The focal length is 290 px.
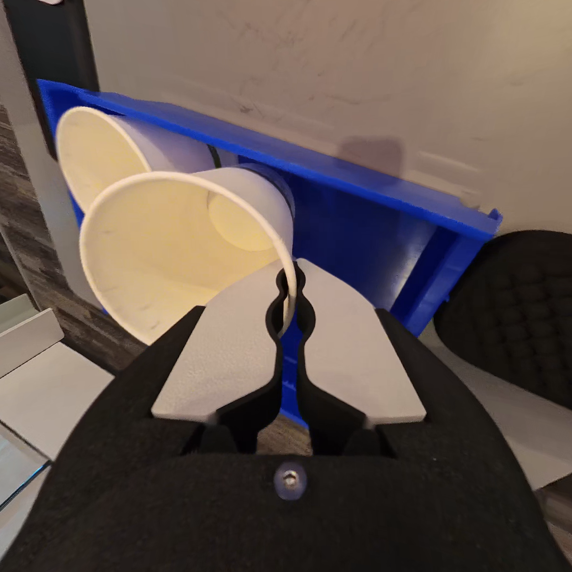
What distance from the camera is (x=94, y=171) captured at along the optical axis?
205mm

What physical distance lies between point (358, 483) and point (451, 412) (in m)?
0.030

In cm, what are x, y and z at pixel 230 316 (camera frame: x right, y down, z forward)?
(-1.8, 1.0, 9.3)

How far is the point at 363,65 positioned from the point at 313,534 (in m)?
0.241

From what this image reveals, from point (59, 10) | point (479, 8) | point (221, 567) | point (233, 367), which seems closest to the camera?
point (221, 567)

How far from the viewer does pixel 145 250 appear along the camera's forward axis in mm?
141

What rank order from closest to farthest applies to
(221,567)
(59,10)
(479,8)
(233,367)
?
(221,567)
(233,367)
(479,8)
(59,10)

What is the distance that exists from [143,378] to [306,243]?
223mm

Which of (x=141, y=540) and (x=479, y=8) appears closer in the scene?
(x=141, y=540)

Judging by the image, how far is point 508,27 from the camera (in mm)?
152

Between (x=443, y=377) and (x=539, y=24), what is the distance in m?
0.203

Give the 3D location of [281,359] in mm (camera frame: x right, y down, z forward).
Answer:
(-1, 20, 77)

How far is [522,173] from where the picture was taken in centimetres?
18.1

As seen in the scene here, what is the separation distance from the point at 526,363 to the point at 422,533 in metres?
0.249

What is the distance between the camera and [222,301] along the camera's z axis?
9.9 cm

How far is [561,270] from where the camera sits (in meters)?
0.183

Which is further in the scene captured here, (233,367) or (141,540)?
(233,367)

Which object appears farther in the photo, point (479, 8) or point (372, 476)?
point (479, 8)

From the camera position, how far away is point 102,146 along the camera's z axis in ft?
0.611

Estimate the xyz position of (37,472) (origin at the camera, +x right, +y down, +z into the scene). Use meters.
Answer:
(-1.815, 1.362, 2.176)

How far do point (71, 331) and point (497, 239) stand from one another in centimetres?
344.3

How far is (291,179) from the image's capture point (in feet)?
0.827

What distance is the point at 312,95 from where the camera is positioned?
21.2 centimetres
